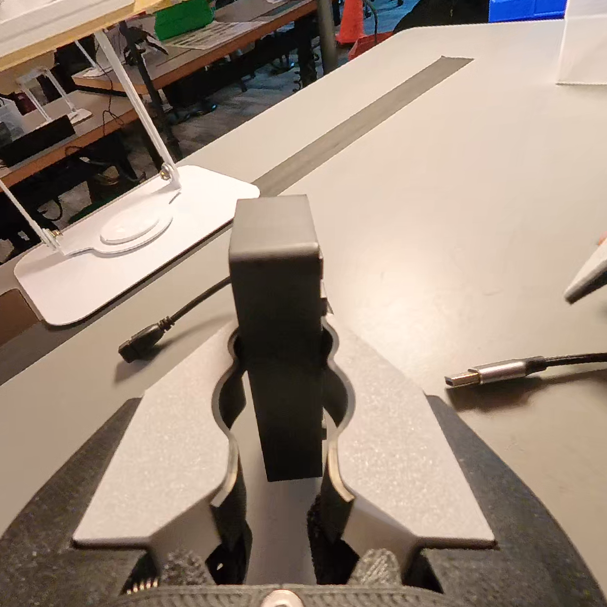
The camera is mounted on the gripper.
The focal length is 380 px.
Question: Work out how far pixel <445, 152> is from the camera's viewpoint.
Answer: Pixel <445, 152> sits about 37.3 centimeters away.

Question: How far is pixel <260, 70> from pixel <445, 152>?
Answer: approx 458.0 centimeters

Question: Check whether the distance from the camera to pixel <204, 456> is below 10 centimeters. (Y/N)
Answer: Y.

